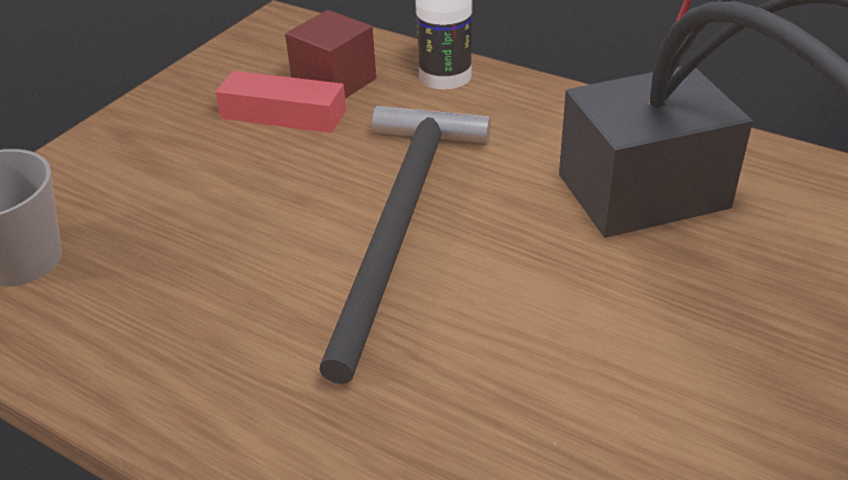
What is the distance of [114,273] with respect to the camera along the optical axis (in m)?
0.737

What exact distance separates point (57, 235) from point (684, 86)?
0.531 m

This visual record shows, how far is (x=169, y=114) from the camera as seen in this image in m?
0.918

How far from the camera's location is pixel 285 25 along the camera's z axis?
3.471 ft

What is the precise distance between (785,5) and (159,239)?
518mm

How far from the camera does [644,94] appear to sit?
746mm

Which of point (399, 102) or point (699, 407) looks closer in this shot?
point (699, 407)

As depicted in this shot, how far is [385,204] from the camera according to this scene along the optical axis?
0.764 m

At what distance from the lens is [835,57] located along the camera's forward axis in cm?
47.6

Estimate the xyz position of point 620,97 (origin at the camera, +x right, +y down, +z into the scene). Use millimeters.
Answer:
(162, -117, 744)

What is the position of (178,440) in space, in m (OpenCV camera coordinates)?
(-0.165, 0.135, 0.608)

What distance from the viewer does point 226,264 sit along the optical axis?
0.741 meters

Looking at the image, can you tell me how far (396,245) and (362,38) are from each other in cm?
28.3

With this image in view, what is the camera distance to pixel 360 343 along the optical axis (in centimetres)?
64.4

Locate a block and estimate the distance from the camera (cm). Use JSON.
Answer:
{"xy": [281, 101], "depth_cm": 87.4}

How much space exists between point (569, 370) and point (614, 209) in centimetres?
15.5

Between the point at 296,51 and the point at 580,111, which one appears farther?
the point at 296,51

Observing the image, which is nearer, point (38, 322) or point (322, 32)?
point (38, 322)
